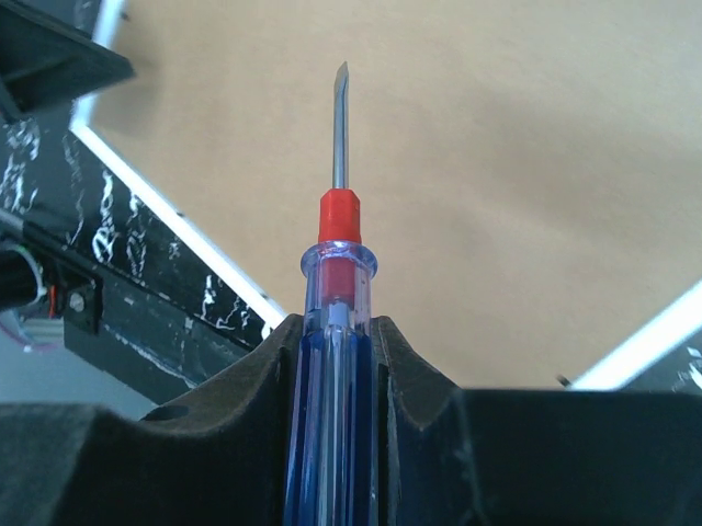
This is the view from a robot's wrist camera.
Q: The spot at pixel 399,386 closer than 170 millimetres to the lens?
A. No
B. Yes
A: B.
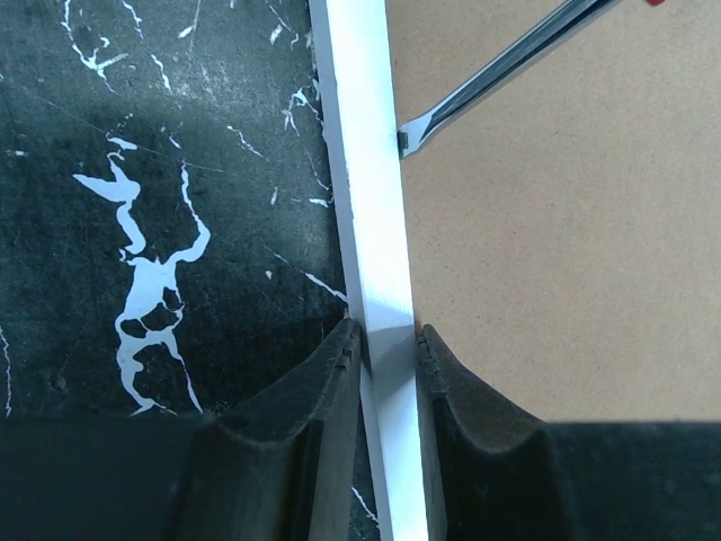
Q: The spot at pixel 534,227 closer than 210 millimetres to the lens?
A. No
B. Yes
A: B.
